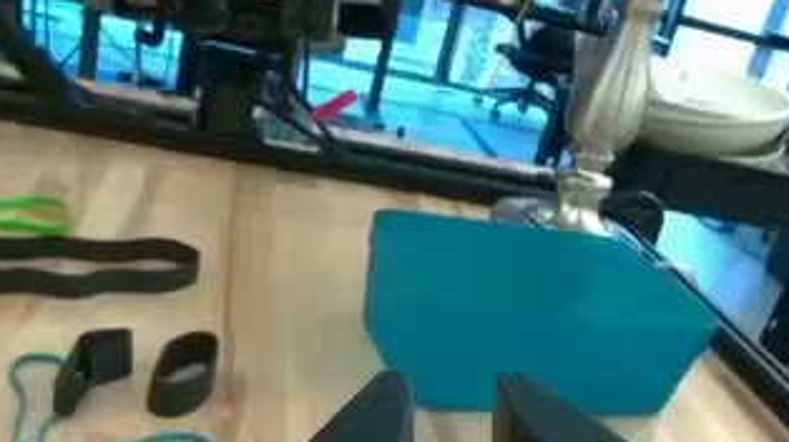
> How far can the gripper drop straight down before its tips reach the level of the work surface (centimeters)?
17.4 cm
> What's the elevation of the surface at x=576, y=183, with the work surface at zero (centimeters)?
6.9 cm
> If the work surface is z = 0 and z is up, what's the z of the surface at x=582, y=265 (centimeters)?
4.2 cm
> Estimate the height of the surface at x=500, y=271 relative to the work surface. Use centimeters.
3.2 cm
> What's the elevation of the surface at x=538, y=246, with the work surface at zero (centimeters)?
5.2 cm
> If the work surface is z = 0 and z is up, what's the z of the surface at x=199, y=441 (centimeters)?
0.0 cm
